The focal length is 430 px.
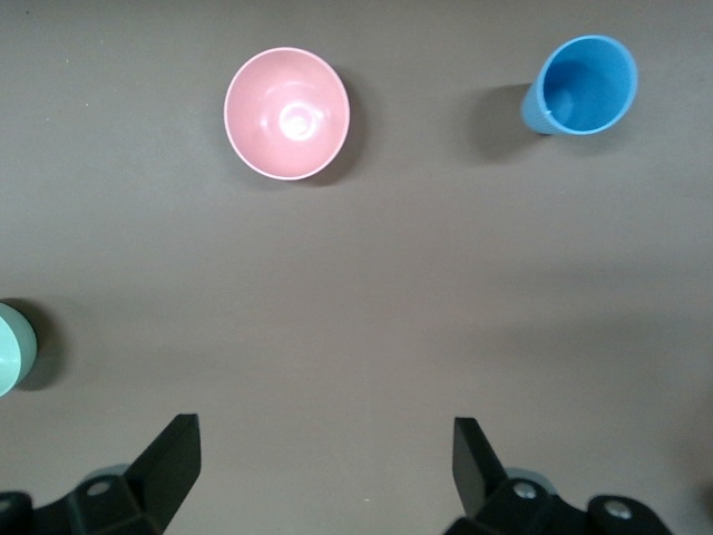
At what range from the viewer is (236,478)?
602 mm

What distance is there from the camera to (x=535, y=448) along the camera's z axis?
0.55 meters

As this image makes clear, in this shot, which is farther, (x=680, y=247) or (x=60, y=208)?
(x=60, y=208)

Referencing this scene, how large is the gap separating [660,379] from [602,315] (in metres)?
0.11

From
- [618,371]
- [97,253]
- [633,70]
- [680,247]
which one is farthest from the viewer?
[97,253]

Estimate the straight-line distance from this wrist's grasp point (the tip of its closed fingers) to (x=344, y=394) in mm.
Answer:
412

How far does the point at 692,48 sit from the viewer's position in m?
0.45

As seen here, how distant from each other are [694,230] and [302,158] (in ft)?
1.50

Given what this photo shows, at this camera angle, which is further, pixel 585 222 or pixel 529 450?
pixel 529 450

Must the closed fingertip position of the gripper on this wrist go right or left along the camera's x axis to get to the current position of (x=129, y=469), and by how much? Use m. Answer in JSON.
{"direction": "left", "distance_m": 0.051}

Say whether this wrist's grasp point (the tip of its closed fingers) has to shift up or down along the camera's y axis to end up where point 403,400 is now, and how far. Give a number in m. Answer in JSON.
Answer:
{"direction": "down", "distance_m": 0.110}

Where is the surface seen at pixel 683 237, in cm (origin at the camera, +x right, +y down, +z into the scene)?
(37.1, -3.6, 48.9)

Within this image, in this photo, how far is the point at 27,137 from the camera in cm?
54.2

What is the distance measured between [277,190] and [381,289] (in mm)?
175

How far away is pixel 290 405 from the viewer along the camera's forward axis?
57.3cm

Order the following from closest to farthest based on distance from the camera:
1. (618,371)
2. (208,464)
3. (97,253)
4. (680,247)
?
1. (680,247)
2. (618,371)
3. (97,253)
4. (208,464)

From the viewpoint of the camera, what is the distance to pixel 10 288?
58.1cm

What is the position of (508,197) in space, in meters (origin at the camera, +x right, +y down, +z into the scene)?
(0.173, -0.083, 0.499)

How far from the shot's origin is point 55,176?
547 mm

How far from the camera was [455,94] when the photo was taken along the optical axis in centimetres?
48.5

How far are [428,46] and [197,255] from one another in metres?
0.37

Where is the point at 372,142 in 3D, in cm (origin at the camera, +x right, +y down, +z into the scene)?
(1.6, -14.8, 50.3)

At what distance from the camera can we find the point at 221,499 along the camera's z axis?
0.61m

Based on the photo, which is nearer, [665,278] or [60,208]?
[665,278]

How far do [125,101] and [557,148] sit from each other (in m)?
0.52

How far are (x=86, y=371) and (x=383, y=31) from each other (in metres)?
0.59

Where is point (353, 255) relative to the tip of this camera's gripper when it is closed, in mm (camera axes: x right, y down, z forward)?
(4, -76, 365)
